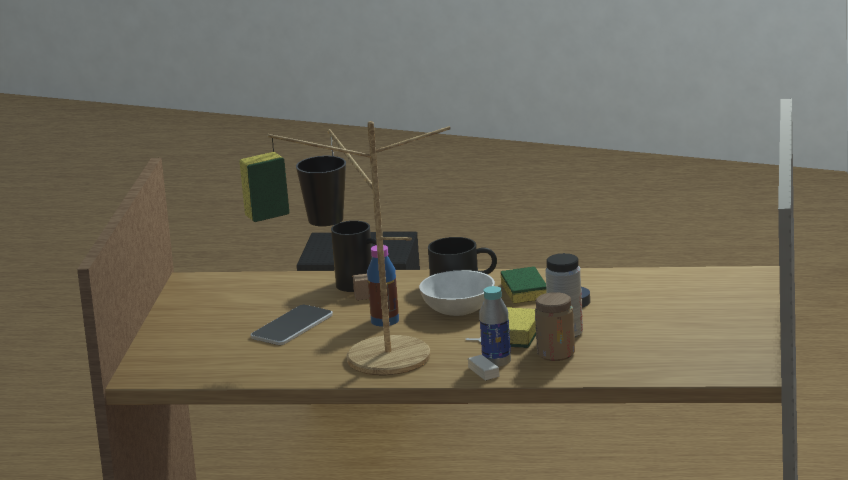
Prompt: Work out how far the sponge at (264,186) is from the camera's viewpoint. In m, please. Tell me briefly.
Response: Maybe 4.34 m.

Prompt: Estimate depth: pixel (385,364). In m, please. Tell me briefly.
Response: Maybe 4.54 m.

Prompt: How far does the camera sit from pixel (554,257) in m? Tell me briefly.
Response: It's 4.60 m away.

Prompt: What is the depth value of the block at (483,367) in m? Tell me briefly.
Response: The block at (483,367) sits about 4.49 m away.

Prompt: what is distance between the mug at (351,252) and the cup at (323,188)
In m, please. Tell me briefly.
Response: Best guess: 0.33 m.

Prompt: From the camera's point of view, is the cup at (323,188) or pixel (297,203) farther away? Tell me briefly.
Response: I think pixel (297,203).

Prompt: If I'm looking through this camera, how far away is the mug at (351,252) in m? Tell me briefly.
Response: It's roughly 4.86 m from the lens.

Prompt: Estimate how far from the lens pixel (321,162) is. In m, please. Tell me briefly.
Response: The camera is 4.62 m from pixel (321,162).

